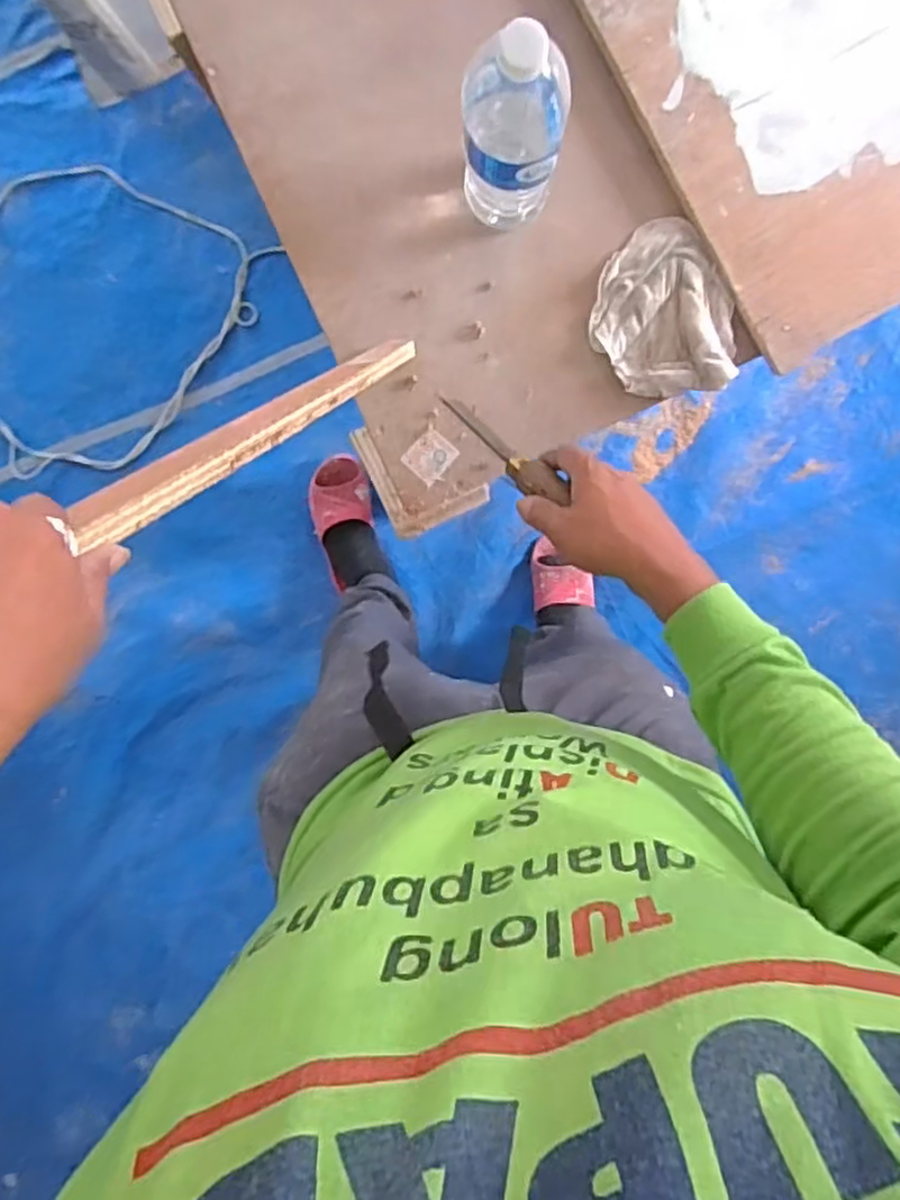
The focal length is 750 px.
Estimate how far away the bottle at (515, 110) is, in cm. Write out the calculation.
Edge pixels: (515, 19), (515, 226)
Physical span: about 16.2 cm
Span in the image = 226 - 19 = 207 px
Depth = focal length * physical span / span in the image = 750 * 16.2 / 207 = 58.7 cm
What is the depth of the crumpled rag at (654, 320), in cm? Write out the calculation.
Edge pixels: (663, 218), (663, 400)
Physical span: about 17.1 cm
Span in the image = 400 - 218 = 182 px
Depth = focal length * physical span / span in the image = 750 * 17.1 / 182 = 70.5 cm
